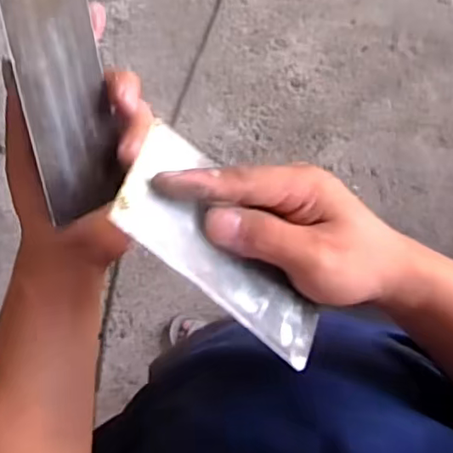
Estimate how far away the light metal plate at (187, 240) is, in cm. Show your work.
Edges: (130, 169), (318, 318)
Real span ≈ 12.8 cm
Span in the image = √((318 − 130)² + (318 − 169)²) = 240 px
Focal length ≈ 580 px
Depth = focal length × real span ÷ span in the image = 580 × 12.8 ÷ 240 = 30.9 cm
